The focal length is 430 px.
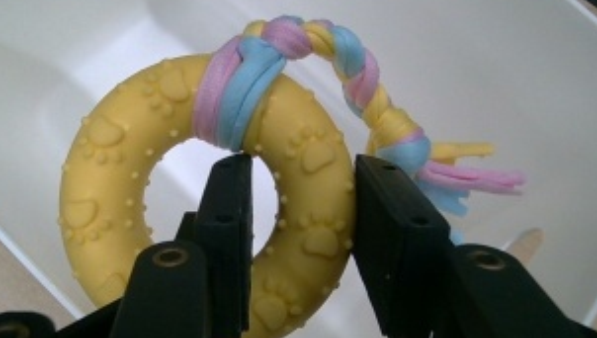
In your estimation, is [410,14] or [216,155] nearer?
[410,14]

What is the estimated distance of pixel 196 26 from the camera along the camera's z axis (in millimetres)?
286

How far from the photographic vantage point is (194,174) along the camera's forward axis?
10.37 inches

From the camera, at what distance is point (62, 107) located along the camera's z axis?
256 mm

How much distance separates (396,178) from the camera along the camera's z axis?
92 millimetres

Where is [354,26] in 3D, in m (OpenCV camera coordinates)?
(0.031, -0.080, 0.246)

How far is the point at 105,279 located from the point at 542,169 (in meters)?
0.192

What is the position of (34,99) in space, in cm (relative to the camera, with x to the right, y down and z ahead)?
(-15.8, -4.1, 24.6)

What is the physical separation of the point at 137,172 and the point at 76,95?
7.80 inches

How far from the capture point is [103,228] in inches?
3.63

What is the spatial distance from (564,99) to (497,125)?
1.58 inches

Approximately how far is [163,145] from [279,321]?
4.8 cm

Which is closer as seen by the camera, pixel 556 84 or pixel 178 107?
pixel 178 107

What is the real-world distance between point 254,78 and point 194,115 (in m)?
0.016

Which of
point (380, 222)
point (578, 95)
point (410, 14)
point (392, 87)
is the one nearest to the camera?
point (380, 222)

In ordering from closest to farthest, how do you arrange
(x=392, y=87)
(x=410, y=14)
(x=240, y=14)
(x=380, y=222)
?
(x=380, y=222)
(x=410, y=14)
(x=392, y=87)
(x=240, y=14)

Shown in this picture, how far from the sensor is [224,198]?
8.1cm

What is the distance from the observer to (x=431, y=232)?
0.242 feet

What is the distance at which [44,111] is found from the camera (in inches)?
9.87

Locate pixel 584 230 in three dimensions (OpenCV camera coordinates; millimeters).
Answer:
(104, 23, 164)

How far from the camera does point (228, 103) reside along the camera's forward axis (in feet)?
0.309

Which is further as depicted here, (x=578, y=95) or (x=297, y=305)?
(x=578, y=95)

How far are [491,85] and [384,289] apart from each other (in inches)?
6.27
